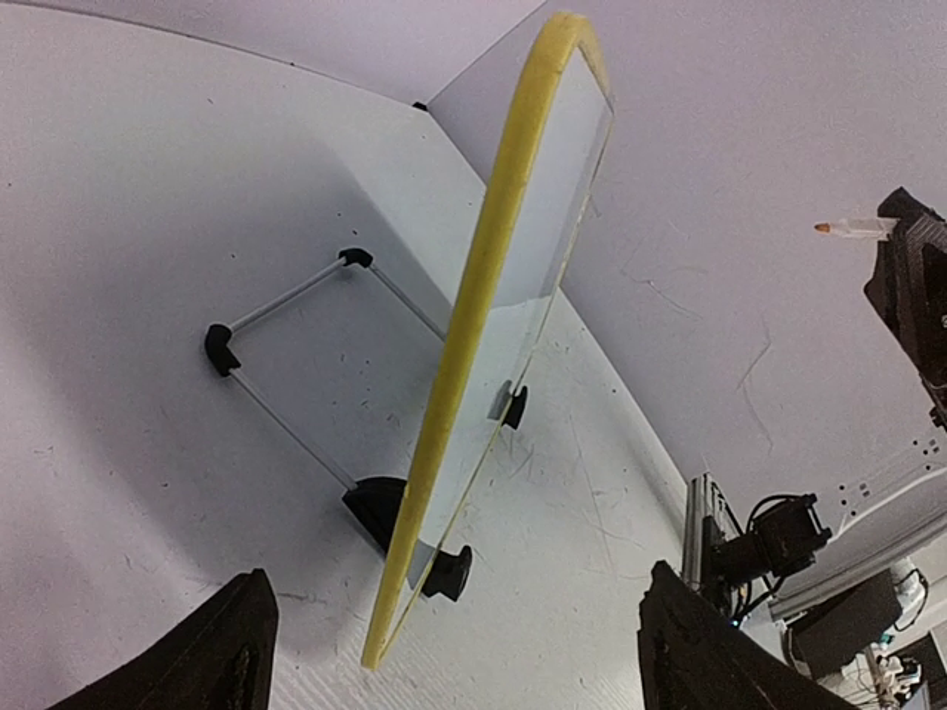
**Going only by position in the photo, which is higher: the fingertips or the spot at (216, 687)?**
the fingertips

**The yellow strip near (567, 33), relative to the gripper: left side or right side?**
right

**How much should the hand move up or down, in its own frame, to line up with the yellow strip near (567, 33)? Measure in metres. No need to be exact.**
up by 0.10

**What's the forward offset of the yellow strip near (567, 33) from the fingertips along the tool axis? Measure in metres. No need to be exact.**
0.02

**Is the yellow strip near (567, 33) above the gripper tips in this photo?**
yes

